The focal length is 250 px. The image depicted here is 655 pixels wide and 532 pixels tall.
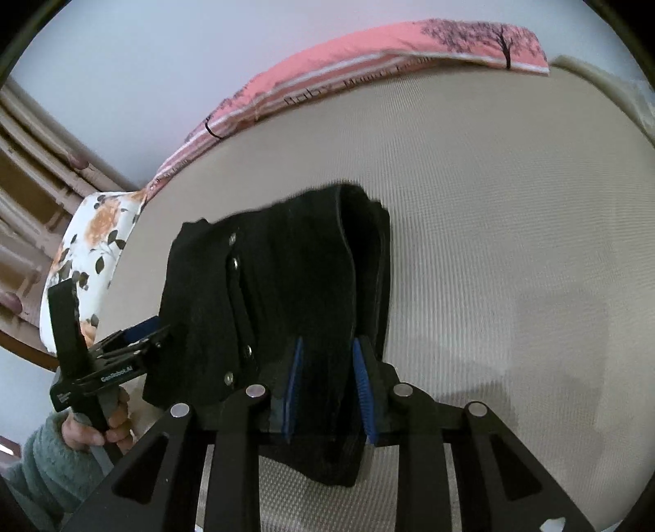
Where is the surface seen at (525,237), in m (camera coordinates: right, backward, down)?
(0.144, -0.139, -0.029)

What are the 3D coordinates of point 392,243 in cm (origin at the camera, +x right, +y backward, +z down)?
(5.2, -18.9, -2.7)

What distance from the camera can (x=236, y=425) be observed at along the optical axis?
0.061 metres

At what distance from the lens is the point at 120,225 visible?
0.585 meters

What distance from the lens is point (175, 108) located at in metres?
0.558

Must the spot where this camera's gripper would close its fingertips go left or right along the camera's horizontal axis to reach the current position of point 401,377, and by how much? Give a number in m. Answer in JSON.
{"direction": "right", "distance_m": 0.047}

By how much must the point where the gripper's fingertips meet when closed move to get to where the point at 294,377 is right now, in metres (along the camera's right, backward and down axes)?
(-0.012, 0.043, -0.001)

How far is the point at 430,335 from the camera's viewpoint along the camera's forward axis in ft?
0.485

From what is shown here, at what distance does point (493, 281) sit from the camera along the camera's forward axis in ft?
0.461

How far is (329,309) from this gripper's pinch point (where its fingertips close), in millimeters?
28

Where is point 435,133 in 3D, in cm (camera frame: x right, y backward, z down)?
(11.7, -21.7, -15.3)

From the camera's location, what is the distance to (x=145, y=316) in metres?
0.339

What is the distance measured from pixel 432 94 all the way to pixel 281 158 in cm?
23.0

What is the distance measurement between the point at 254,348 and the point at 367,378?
107mm

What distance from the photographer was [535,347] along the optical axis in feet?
0.361

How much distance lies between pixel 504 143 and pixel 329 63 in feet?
0.958

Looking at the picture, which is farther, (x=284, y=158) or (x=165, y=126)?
(x=165, y=126)

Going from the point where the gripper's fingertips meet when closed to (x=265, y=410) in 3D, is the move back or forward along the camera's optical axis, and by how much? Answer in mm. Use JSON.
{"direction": "back", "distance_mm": 56}

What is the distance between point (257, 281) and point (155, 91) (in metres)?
0.810

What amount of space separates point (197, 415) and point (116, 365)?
15.4cm

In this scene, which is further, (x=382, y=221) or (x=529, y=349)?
(x=382, y=221)

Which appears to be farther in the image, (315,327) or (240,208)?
(240,208)

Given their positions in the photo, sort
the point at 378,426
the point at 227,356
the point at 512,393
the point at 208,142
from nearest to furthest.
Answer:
the point at 378,426 → the point at 512,393 → the point at 227,356 → the point at 208,142

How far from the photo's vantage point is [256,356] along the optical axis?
0.546 ft

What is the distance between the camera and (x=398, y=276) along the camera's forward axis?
176 millimetres

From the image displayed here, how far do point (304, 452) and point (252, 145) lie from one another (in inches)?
17.40

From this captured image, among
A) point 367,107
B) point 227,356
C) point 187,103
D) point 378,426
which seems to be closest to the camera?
point 378,426
